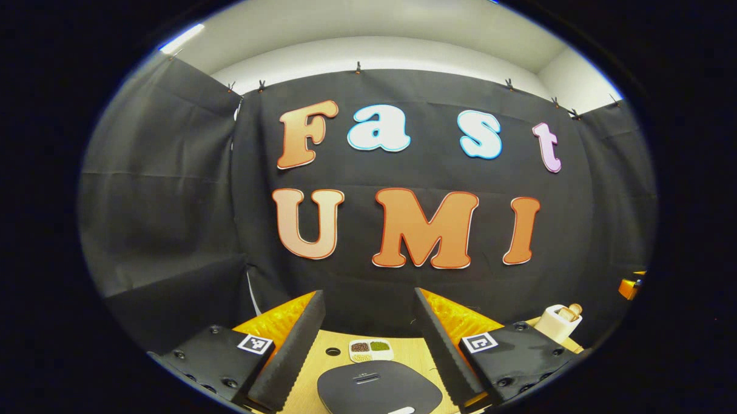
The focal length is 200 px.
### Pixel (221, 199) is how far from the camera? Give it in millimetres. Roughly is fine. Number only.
688

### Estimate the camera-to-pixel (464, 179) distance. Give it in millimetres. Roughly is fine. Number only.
605

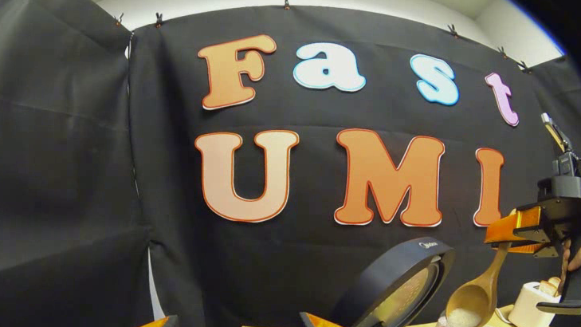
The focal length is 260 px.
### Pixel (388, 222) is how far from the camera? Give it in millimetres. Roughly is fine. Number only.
702

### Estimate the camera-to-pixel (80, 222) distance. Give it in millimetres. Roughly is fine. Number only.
472

